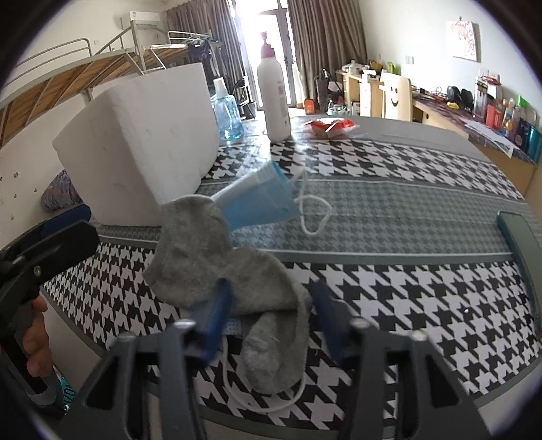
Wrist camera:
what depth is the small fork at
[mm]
There isn't a small fork in this view.
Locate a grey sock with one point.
<220, 267>
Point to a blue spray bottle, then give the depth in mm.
<229, 113>, 344 millimetres
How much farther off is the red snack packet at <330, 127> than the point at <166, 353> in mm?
about 240 millimetres
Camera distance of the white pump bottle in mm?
about 274 millimetres
